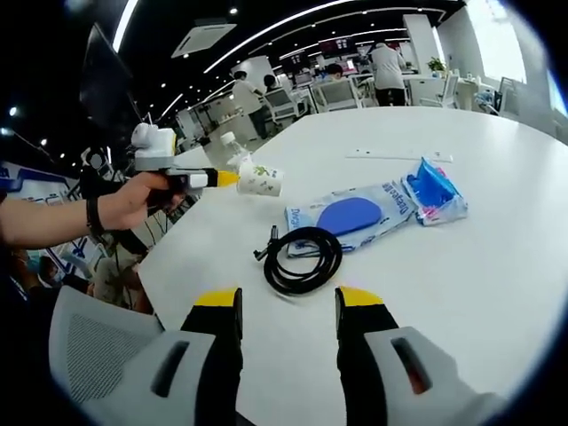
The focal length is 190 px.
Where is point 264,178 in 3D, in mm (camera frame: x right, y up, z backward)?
(-40, 56, -334)

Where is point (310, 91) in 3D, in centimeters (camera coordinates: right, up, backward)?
(42.5, 219.5, -298.0)

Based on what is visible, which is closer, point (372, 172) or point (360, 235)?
point (360, 235)

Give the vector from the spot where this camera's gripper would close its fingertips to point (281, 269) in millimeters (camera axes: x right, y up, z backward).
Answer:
(-19, -28, -127)

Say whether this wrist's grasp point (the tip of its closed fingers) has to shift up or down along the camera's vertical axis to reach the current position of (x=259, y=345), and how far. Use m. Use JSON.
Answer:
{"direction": "down", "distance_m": 0.114}

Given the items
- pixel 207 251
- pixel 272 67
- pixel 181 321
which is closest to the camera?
pixel 181 321

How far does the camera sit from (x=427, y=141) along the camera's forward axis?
40.0 cm

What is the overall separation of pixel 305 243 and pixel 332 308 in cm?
11.3

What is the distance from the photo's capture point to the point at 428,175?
260 millimetres

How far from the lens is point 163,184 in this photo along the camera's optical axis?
23.5 centimetres

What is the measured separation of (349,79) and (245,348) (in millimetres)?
2311

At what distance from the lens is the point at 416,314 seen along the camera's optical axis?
0.148 m

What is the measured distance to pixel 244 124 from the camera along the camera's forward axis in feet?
14.392

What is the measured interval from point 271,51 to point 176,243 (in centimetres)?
597.2

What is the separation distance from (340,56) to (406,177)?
314.7cm

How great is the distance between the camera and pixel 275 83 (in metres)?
2.431

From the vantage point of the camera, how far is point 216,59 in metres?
3.624

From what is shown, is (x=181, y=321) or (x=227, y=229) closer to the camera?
(x=181, y=321)

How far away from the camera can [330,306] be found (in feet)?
0.666

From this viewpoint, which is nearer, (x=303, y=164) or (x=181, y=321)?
(x=181, y=321)

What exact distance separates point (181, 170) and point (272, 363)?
0.955ft

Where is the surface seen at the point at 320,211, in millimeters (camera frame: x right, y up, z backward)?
(60, -3, -332)

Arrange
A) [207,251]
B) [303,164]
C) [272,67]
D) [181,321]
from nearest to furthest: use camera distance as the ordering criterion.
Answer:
1. [181,321]
2. [207,251]
3. [303,164]
4. [272,67]

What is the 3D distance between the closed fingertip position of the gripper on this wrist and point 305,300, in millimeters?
113

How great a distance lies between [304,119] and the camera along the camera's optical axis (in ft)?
3.319

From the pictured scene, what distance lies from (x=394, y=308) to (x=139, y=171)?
38.7cm

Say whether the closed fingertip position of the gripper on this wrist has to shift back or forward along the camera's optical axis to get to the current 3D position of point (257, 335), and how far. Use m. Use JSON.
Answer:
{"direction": "forward", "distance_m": 0.072}
